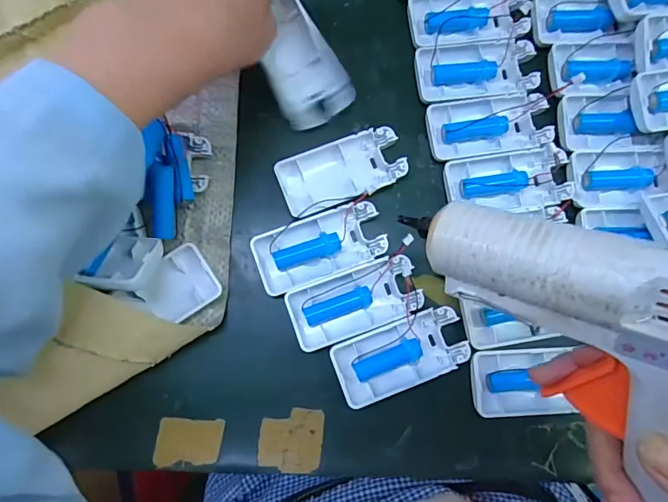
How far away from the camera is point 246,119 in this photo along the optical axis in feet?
1.114

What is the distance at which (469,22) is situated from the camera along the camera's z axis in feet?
1.146

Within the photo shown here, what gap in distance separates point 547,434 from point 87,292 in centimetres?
33.2

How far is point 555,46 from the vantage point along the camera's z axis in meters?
0.348

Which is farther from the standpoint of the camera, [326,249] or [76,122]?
[326,249]

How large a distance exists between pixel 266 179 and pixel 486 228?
0.184m

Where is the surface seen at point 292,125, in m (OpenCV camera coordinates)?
(-0.032, -0.095, 0.332)

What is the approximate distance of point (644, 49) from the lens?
329mm

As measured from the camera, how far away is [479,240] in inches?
8.08

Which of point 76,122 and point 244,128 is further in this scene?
point 244,128

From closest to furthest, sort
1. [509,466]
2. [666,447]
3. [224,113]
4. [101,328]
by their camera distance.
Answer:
[666,447], [101,328], [509,466], [224,113]

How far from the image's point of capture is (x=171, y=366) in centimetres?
31.1

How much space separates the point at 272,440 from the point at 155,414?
85 millimetres

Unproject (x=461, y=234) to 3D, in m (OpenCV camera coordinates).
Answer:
(0.061, -0.008, 0.210)

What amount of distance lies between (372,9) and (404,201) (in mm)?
161

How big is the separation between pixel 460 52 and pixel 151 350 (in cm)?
31.9

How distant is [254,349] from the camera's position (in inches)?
12.72

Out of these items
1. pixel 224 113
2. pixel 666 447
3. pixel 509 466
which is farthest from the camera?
pixel 224 113

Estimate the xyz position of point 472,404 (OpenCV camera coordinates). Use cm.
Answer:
(10.1, 11.2, 31.7)

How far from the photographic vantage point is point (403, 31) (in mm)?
351

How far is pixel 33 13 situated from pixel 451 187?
29.9 centimetres

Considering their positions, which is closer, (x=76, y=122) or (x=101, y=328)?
(x=76, y=122)

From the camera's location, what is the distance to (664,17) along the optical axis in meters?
0.329
